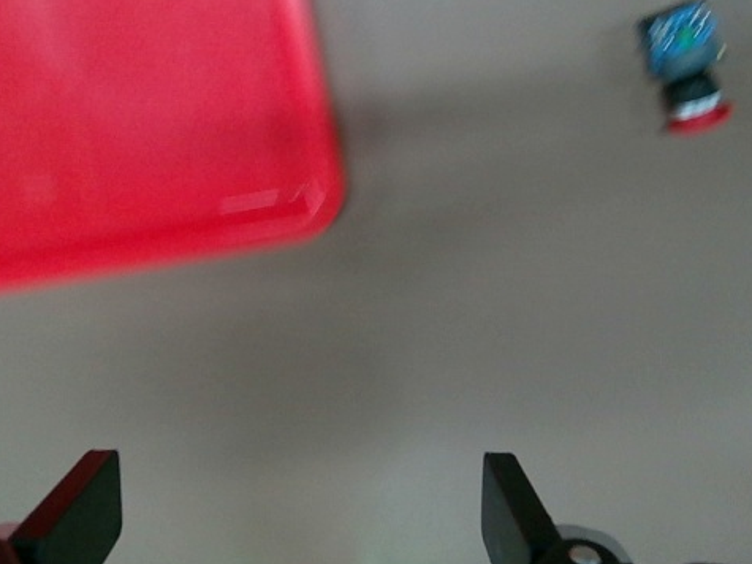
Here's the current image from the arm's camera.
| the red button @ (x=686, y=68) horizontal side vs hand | right |
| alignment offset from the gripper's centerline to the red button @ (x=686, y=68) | right 22.6cm; up 14.6cm |
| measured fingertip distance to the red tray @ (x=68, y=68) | 35.0cm |
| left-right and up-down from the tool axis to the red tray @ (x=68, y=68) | left 17.5cm; up 15.1cm |
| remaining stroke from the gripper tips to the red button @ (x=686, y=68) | 23.2cm |
